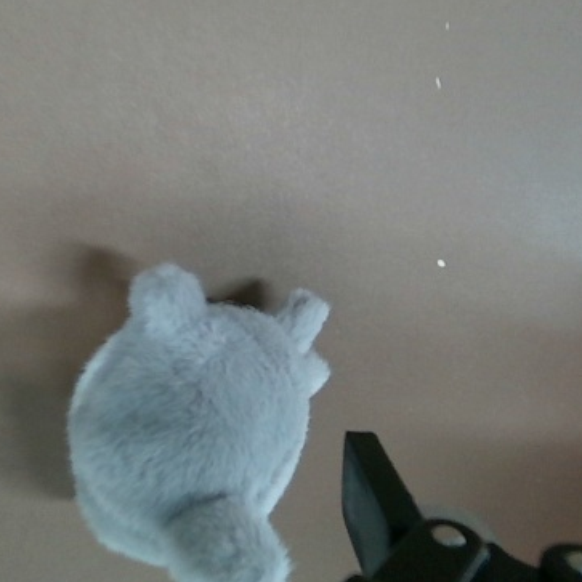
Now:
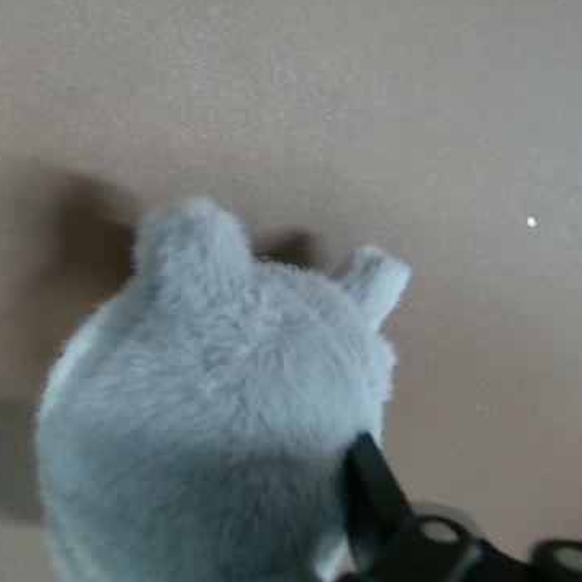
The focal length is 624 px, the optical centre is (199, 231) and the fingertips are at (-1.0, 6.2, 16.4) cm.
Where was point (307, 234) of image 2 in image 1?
[260, 282]
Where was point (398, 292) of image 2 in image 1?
[321, 321]
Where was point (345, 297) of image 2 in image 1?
[276, 326]
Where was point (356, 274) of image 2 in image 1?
[289, 310]
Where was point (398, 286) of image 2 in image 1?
[320, 317]
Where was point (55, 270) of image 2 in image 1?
[77, 301]
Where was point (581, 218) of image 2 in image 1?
[483, 259]
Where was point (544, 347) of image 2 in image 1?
[462, 359]
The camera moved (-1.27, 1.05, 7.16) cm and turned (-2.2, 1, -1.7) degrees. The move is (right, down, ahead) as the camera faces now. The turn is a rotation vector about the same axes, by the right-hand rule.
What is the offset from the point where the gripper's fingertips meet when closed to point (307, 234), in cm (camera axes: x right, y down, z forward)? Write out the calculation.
In image 1: (260, 282)
Lens distortion: small
With the camera's turn undone = (260, 282) rotated by (2.2, -1, 1.7) degrees = (248, 260)
Shift in x = 248 − 307 = -59 px
Pixels from centre = 248 − 199 = 49 px
Depth = (focal length × move right − pixels from centre × move ahead) ÷ shift = (624 × (-1.27) − 49 × 7.16) ÷ (-59) = (-792.48 − 350.84) ÷ (-59) = -1143.32 ÷ (-59) = 19.4 cm
Right of the camera = (x − centre x) × depth ÷ focal length = (307 − 199) × 19.4 ÷ 624 = 3.4 cm
Down from the camera = (y − centre y) × depth ÷ focal length = (234 − 231) × 19.4 ÷ 624 = 0.1 cm
From the fingertips = (right, down, depth) − fingertips = (3.4, 0.1, 19.4) − (-1.0, 6.2, 16.4) = (4.4, -6.1, 3.0) cm
Would the fingertips close on that exact spot? no
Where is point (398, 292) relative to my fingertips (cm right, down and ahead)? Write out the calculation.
In image 1: (321, 321)
Lens distortion: small
With the camera's turn undone = (321, 321) rotated by (2.2, -1, 1.7) degrees = (307, 300)
Shift in x = 307 − 398 = -91 px
Pixels from centre = 307 − 199 = 108 px
Depth = (focal length × move right − pixels from centre × move ahead) ÷ shift = (624 × (-1.27) − 108 × 7.16) ÷ (-91) = (-792.48 − 773.28) ÷ (-91) = -1565.76 ÷ (-91) = 17.2 cm
Right of the camera = (x − centre x) × depth ÷ focal length = (398 − 199) × 17.2 ÷ 624 = 5.5 cm
Down from the camera = (y − centre y) × depth ÷ focal length = (292 − 231) × 17.2 ÷ 624 = 1.7 cm
From the fingertips = (right, down, depth) − fingertips = (5.5, 1.7, 17.2) − (-1.0, 6.2, 16.4) = (6.5, -4.5, 0.8) cm
Would the fingertips close on that exact spot? no
